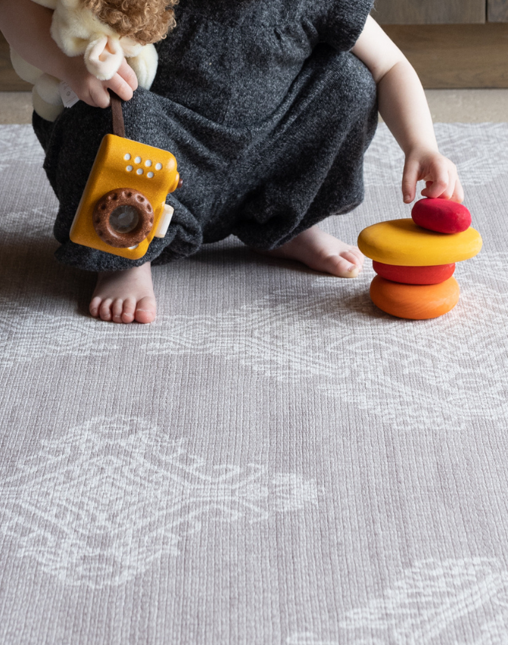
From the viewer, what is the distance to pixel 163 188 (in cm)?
117

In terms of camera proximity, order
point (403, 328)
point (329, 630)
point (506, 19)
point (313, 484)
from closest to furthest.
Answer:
point (329, 630) → point (313, 484) → point (403, 328) → point (506, 19)

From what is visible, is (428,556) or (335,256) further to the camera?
(335,256)

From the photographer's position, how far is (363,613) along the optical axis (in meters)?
0.81

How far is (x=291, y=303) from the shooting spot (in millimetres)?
1232

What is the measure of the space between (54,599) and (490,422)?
0.34 metres

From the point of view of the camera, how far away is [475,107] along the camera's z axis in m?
1.85

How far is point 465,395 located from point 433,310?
14 centimetres

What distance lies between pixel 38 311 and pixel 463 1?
859mm

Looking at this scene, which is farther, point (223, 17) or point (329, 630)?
point (223, 17)

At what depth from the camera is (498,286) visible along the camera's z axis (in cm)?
125

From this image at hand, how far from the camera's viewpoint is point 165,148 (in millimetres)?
1228

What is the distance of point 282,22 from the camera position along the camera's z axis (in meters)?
1.25

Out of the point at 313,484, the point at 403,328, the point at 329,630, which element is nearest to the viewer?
the point at 329,630

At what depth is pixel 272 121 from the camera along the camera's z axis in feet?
4.19

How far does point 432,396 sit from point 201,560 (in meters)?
0.27

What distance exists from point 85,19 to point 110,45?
0.09ft

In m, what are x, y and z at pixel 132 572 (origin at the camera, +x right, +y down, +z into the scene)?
(-0.07, 0.14, 0.85)

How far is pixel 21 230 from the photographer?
1.41m

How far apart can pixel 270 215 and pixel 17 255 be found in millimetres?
232

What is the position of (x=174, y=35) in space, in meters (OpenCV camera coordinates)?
(-0.06, -0.23, 1.21)

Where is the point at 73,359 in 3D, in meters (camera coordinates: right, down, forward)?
(-0.13, 0.03, 1.13)

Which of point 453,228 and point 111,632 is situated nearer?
point 111,632
